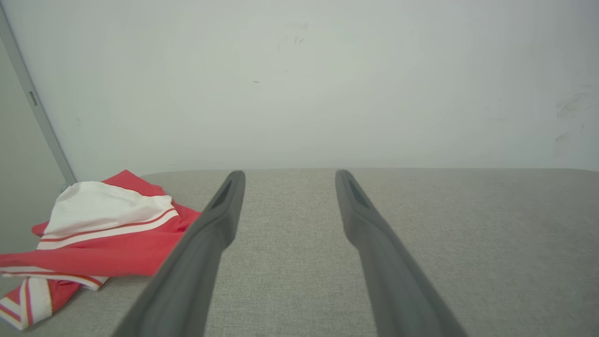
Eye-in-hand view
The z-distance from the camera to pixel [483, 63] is 54.0 cm.
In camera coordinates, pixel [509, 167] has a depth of 65.0 cm.
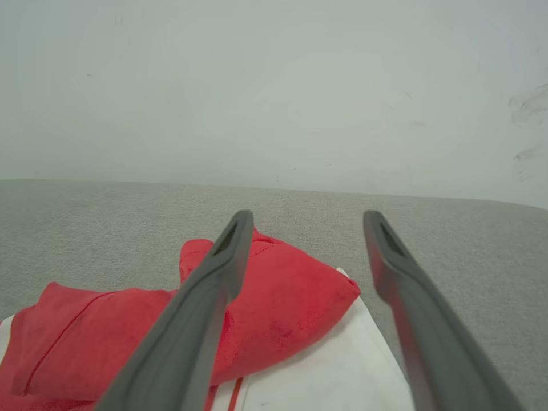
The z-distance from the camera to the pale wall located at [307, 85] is 49.8 cm.
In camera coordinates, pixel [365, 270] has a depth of 26.2 cm.
